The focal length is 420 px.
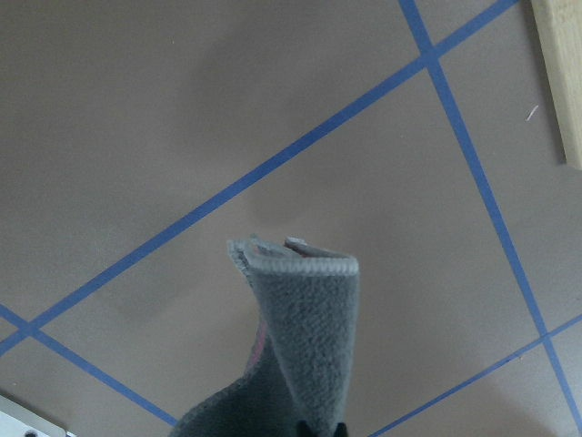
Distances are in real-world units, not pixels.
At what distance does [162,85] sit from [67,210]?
120 mm

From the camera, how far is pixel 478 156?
36.3 centimetres

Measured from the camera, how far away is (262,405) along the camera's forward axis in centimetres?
14.8

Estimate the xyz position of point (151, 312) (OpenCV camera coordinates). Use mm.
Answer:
(-125, 82, 376)

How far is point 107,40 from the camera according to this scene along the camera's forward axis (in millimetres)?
267

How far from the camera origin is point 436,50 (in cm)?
31.1

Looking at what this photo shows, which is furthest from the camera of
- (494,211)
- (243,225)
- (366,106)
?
(494,211)

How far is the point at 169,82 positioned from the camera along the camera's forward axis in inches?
11.26

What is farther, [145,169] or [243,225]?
[243,225]

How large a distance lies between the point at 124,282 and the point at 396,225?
0.242 meters

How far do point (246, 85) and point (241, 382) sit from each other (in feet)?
0.688

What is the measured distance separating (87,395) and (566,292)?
1.701 feet

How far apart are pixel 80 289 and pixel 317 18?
281 millimetres

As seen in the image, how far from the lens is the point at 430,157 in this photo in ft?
1.163

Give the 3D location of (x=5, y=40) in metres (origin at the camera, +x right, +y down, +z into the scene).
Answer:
(-0.174, -0.110, 0.256)

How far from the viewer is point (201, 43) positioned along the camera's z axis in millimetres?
278

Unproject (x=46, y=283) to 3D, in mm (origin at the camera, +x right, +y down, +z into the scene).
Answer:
(-198, 51, 343)

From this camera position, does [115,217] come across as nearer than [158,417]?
Yes

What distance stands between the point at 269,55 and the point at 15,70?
0.162m

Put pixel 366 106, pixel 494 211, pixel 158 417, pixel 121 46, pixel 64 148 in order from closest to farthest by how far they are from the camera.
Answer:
pixel 121 46 → pixel 64 148 → pixel 366 106 → pixel 494 211 → pixel 158 417

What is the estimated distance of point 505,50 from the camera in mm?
321

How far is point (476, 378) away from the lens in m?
0.522

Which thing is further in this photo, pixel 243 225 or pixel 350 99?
pixel 243 225
